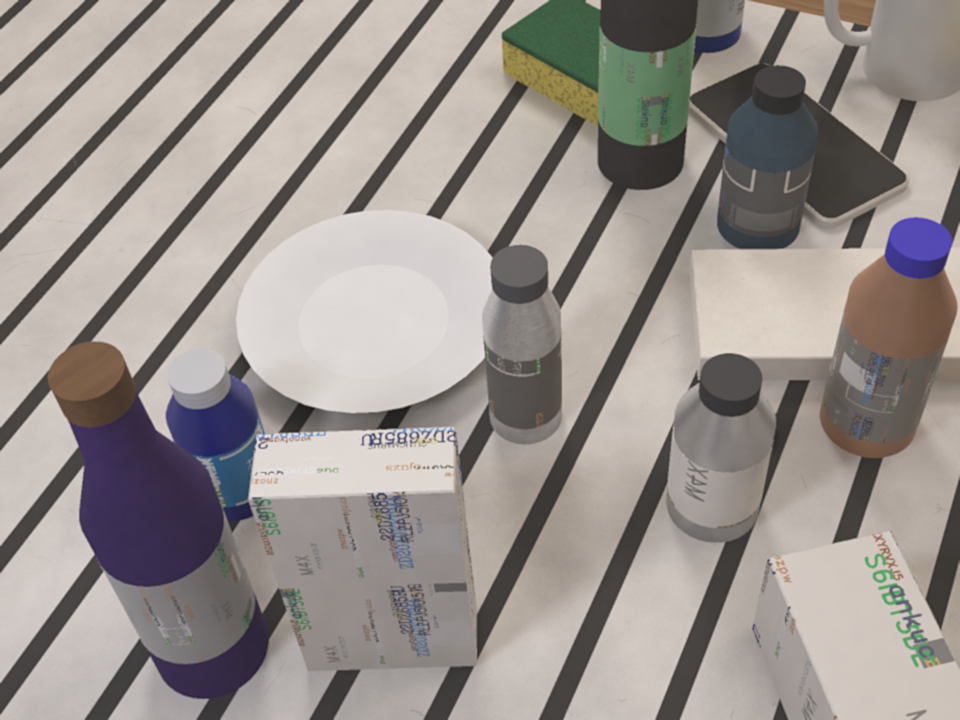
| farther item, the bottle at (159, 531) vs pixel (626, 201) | pixel (626, 201) |
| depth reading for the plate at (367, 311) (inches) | 33 |
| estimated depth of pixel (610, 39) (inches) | 32 |
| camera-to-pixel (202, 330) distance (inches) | 33 |
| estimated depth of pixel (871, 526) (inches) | 28 |
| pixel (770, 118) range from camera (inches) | 31 |
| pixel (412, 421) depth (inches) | 30 |
